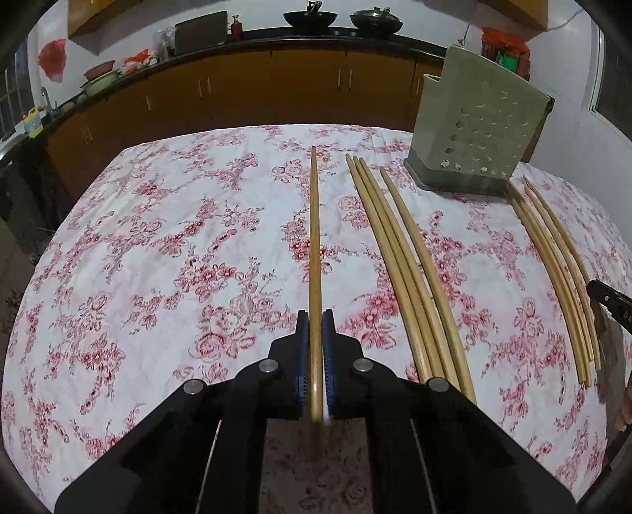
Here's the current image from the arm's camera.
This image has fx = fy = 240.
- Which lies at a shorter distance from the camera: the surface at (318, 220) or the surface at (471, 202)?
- the surface at (318, 220)
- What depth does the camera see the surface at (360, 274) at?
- approx. 15.3 cm
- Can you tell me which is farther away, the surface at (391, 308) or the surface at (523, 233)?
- the surface at (523, 233)
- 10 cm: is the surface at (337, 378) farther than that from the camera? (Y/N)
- N
